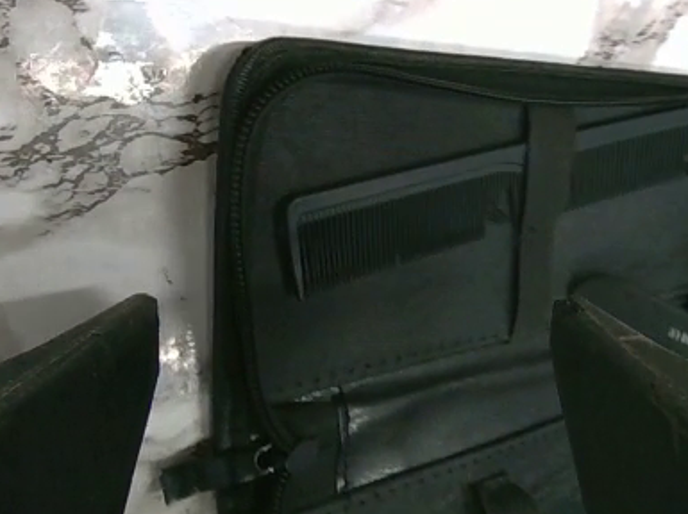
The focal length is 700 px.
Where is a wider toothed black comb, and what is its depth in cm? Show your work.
Position in the image: (399, 225)
Opposite edges: (399, 173), (420, 258)
Size in the image = √((420 − 399)² + (258 − 173)²) = 88 px
True size ≈ 2.4 cm
Distance from the camera = focal length × true size ÷ size in the image = 700 × 2.4 ÷ 88 = 19.1 cm
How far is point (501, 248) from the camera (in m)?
0.213
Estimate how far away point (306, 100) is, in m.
0.167
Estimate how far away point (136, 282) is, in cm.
16.0
